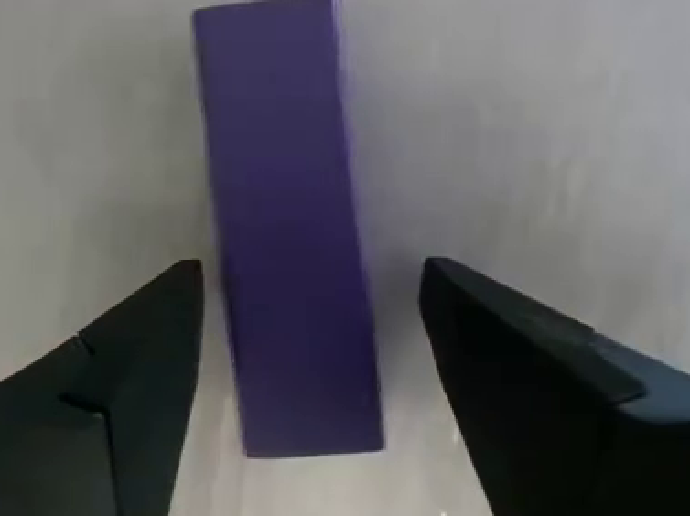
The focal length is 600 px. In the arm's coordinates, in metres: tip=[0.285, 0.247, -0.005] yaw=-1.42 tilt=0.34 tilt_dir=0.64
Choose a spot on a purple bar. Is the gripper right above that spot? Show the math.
Purple bar: at (286, 213)
Going straight down, the gripper lands at: (330, 287)
Gap right in the image ~ -0.006 m
Gap up in the image ~ 0.016 m
Image right, in the arm's axes = (cos(yaw), sin(yaw)) = (cos(-1.42), sin(-1.42)) = (0.150, -0.989)
Image up, in the arm's axes = (-sin(yaw), cos(yaw)) = (0.989, 0.150)
Move = gap right * image right + gap up * image up = -0.006 * (0.150, -0.989) + 0.016 * (0.989, 0.150) = (0.015, 0.008) m
Goal = tip + move = (0.285, 0.247) + (0.015, 0.008) = (0.300, 0.255) m
Length of the move = sqrt(0.015**2 + 0.008**2) = 0.017 m
Lined up (within 0.02 m)? 0.017 < 0.02, so yes
